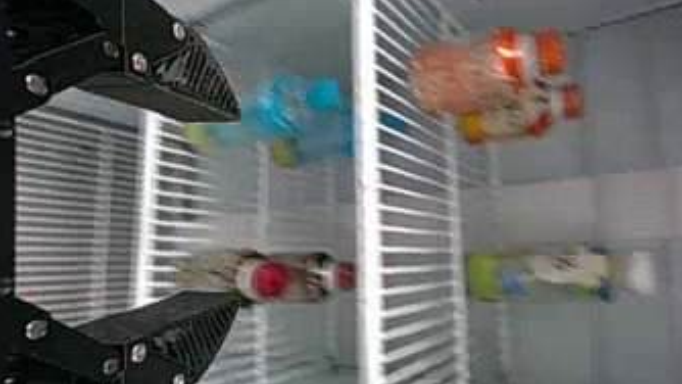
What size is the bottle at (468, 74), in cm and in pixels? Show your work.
Real size ≈ 13.1 cm
Edge pixels: (411, 88), (564, 52)
Size in the image = √((564 - 411)² + (88 - 52)²) = 157 px
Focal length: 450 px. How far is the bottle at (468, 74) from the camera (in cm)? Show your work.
Distance = focal length × real size / size in the image = 450 × 13.1 / 157 = 37.5 cm
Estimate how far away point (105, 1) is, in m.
0.111
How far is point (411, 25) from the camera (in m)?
0.436
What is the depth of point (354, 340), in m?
0.718
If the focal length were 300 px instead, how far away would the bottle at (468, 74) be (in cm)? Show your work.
Distance = focal length × real size / size in the image = 300 × 13.1 / 157 = 25.0 cm
